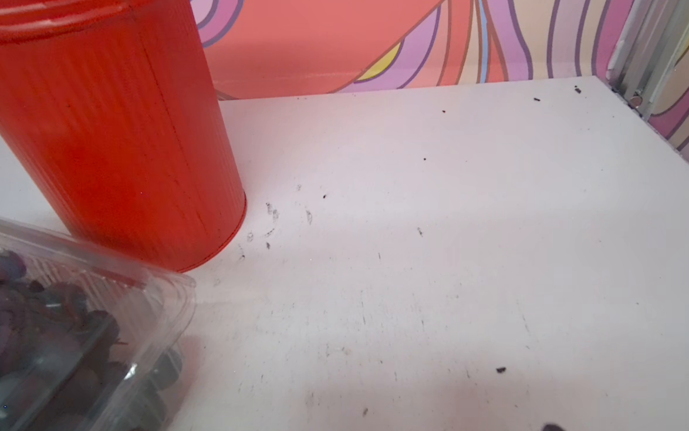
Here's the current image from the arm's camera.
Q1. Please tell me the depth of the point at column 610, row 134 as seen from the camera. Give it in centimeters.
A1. 32.1 cm

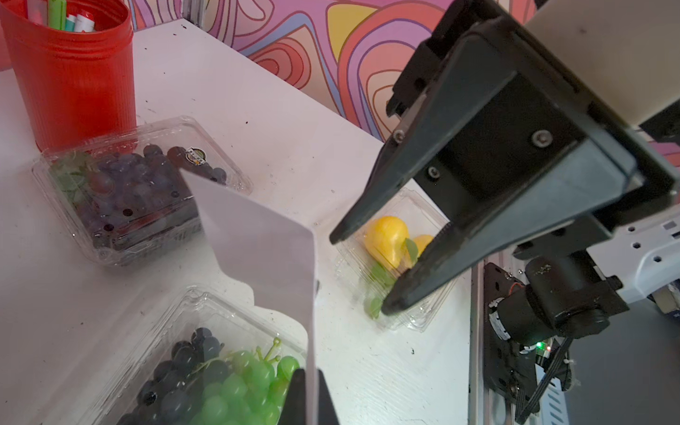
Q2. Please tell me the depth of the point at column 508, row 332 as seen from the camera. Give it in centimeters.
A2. 44.5 cm

